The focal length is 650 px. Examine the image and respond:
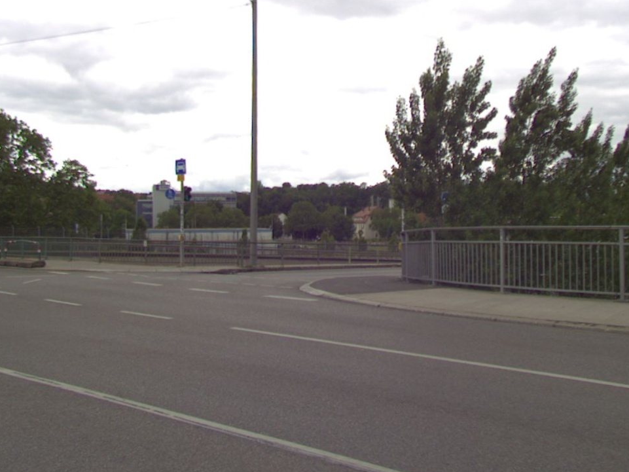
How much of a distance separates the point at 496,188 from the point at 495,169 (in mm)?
4156

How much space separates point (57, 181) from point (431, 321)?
62.0m

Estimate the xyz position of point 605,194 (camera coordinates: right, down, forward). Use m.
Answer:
(11.64, -1.62, 26.39)

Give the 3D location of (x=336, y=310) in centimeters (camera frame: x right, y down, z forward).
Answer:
(40, 132, 1200)

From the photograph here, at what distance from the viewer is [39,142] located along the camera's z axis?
210ft

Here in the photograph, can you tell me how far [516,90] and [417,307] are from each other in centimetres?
1218

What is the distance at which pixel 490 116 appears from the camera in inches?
677

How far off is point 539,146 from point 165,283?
1245 centimetres

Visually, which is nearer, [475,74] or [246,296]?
[246,296]

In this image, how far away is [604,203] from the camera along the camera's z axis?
2614 centimetres

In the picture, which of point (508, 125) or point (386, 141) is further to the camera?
point (508, 125)

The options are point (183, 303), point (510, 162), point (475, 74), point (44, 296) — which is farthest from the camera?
point (510, 162)

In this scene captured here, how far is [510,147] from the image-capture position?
20.5m

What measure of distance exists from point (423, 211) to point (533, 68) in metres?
7.02

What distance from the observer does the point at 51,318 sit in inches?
434

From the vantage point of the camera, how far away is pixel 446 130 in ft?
55.6

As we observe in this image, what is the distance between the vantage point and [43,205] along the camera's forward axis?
2565 inches

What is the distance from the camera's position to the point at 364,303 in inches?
500

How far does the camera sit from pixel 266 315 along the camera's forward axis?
36.7ft

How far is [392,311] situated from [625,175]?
23004 mm

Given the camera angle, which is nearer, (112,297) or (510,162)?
(112,297)

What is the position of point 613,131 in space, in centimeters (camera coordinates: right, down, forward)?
(1172, -400, 2572)

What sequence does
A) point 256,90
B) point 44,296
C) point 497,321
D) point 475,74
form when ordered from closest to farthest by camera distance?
point 497,321 < point 44,296 < point 475,74 < point 256,90
